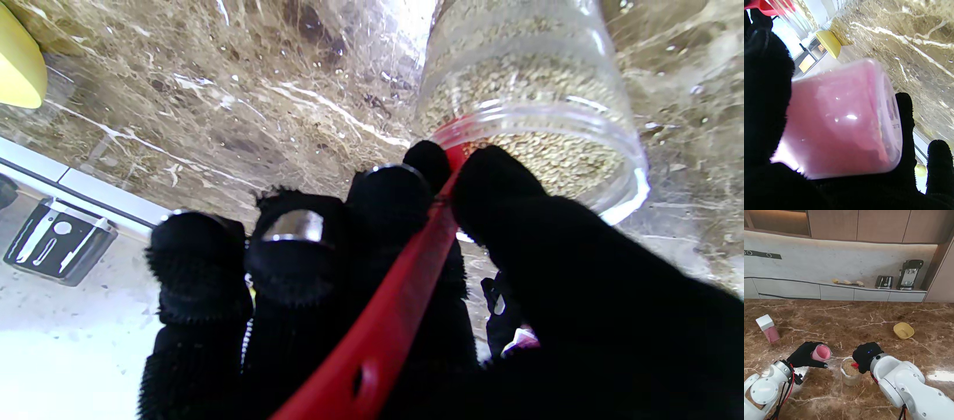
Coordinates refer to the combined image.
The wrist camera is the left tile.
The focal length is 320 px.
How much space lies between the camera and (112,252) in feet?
1.664

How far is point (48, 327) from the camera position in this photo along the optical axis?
42.6 centimetres

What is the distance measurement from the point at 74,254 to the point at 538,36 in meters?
0.627

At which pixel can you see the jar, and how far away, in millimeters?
(528, 116), 96 millimeters

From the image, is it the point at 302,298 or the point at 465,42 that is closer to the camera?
the point at 302,298

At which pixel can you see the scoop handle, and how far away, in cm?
(395, 316), 6.4 cm

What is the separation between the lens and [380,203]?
0.072 metres

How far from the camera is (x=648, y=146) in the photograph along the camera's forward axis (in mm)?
192

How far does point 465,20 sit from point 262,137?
19.0 cm

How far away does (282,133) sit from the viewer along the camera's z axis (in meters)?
0.260

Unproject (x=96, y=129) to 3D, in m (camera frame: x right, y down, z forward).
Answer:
(-0.271, -0.081, 0.323)

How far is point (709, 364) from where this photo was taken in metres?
0.043

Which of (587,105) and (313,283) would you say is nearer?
(313,283)

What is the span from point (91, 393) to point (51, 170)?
338 mm

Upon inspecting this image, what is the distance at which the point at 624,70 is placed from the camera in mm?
157

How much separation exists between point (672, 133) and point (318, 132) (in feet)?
0.741

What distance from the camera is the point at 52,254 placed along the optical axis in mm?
457

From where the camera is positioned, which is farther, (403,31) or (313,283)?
(403,31)

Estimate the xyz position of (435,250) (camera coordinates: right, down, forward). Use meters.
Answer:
(0.018, 0.010, 0.079)
